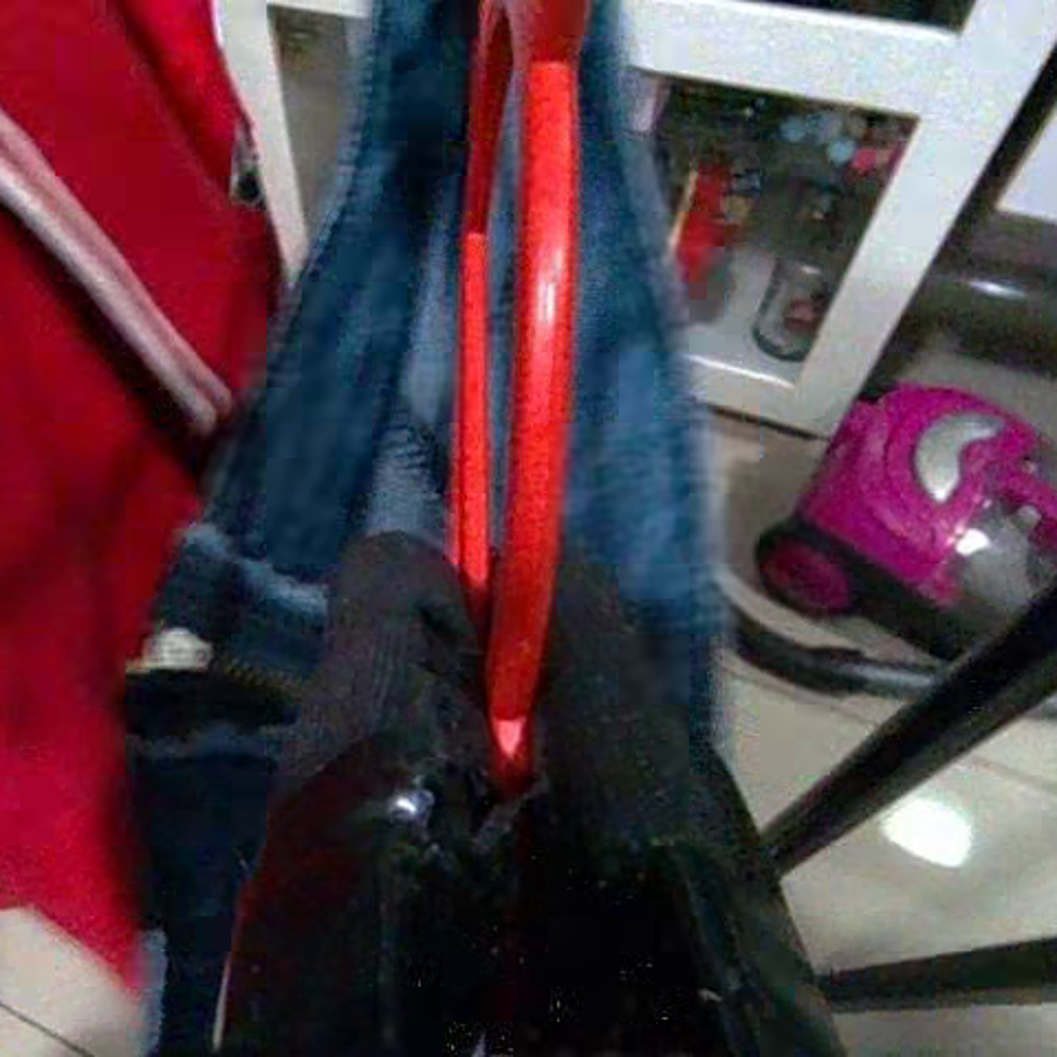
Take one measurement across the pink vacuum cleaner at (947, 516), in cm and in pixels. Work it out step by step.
Physical span ≈ 23.1 cm
Edges: (875, 620), (1017, 418)
Apparent span = √((1017 − 875)² + (620 − 418)²) = 247 px
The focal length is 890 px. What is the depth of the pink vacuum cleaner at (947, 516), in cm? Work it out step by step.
Depth = focal length × physical span / apparent span = 890 × 23.1 / 247 = 83.2 cm
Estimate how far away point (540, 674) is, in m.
0.070
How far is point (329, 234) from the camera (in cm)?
16.9
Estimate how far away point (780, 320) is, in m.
1.026
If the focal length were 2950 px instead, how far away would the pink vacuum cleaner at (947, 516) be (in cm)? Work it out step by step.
Depth = focal length × physical span / apparent span = 2950 × 23.1 / 247 = 275.9 cm
